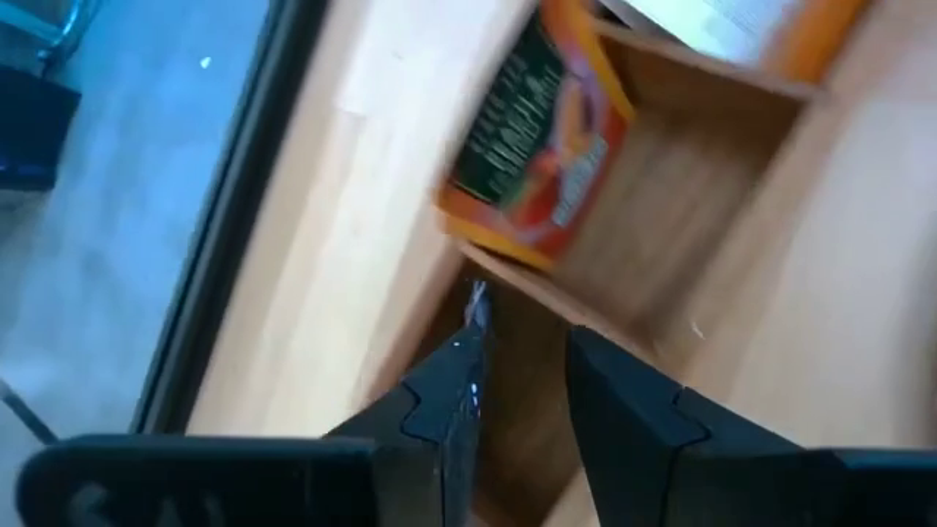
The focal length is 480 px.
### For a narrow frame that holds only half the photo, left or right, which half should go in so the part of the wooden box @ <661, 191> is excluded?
left

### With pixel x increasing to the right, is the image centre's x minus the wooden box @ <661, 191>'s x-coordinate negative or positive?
negative

